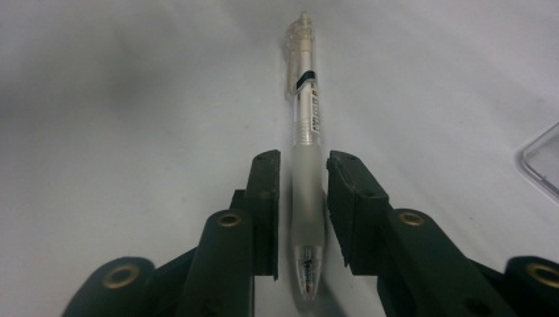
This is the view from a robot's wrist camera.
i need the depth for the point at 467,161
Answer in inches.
4.7 in
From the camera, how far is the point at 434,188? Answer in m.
0.113 m
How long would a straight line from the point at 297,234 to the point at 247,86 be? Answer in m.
0.087 m
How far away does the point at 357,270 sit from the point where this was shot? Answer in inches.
2.9 in
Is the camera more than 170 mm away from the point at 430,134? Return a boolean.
False
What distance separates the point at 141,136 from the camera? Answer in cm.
12.9 cm
